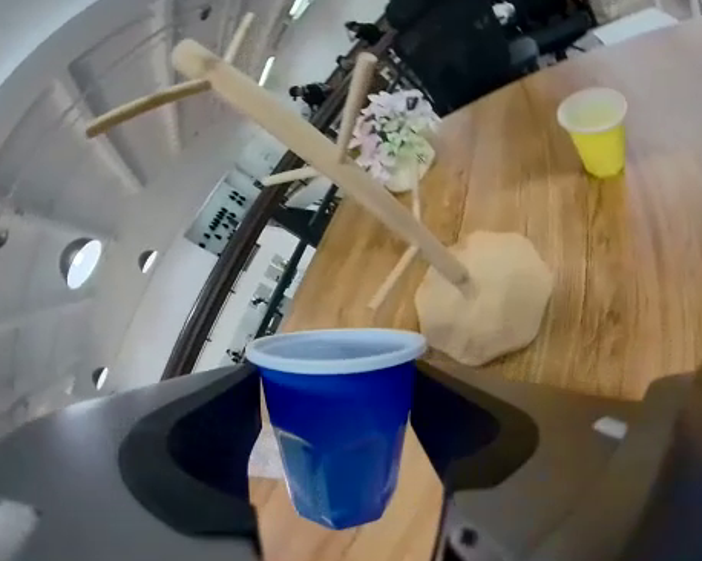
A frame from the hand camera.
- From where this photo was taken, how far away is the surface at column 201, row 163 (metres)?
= 5.01
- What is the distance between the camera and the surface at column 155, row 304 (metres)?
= 4.62
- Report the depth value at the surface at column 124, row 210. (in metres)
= 3.77
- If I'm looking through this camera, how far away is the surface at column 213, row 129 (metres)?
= 5.01
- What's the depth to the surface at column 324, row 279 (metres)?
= 0.56
